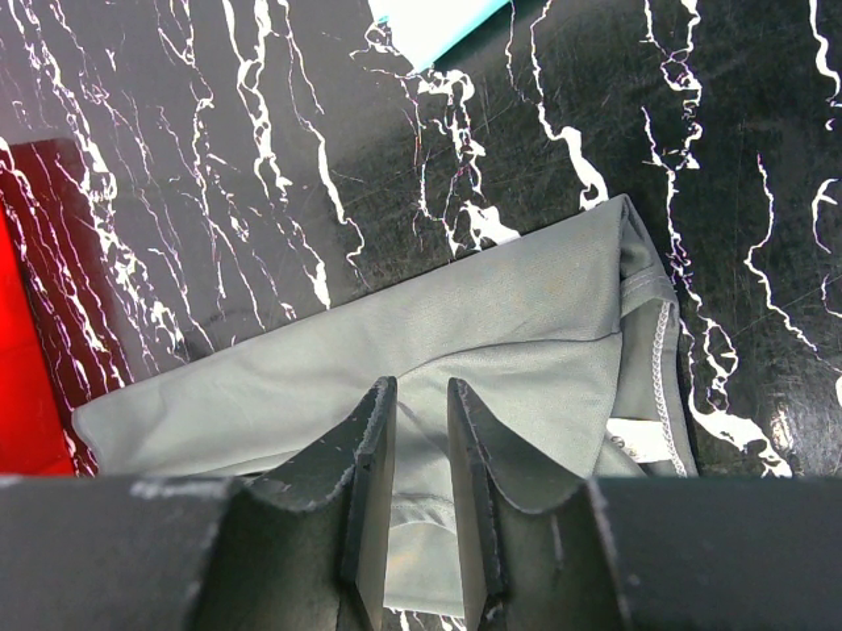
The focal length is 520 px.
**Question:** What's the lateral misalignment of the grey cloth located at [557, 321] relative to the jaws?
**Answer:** 2.5 in right

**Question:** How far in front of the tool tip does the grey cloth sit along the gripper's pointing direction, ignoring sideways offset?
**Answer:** 3.0 in

